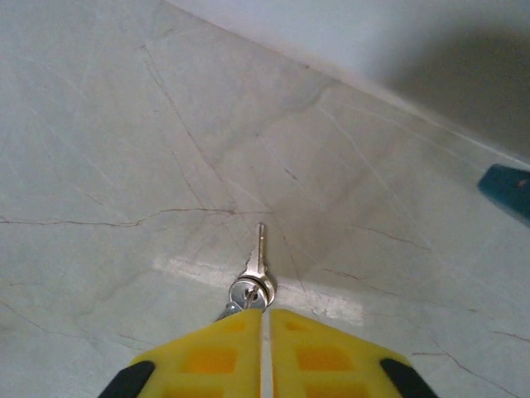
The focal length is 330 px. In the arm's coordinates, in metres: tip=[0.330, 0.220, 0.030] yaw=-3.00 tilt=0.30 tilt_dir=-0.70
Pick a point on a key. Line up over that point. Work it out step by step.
Key: at (257, 274)
Going straight down, the gripper lands at: (276, 291)
Error right in the image: about -0.006 m
Error up in the image: about 0.005 m
Image right, in the arm's axes = (cos(yaw), sin(yaw)) = (cos(-3.00), sin(-3.00)) = (-0.990, -0.141)
Image up, in the arm's axes = (-sin(yaw), cos(yaw)) = (0.141, -0.990)
Move = error right * image right + error up * image up = -0.006 * (-0.990, -0.141) + 0.005 * (0.141, -0.990) = (0.007, -0.004) m
Goal = tip + move = (0.330, 0.220) + (0.007, -0.004) = (0.337, 0.216) m
Distance to move = sqrt(0.007^2 + (-0.004)^2) = 0.008 m
Lined up already (within 0.02 m)? 0.008 < 0.02, so yes
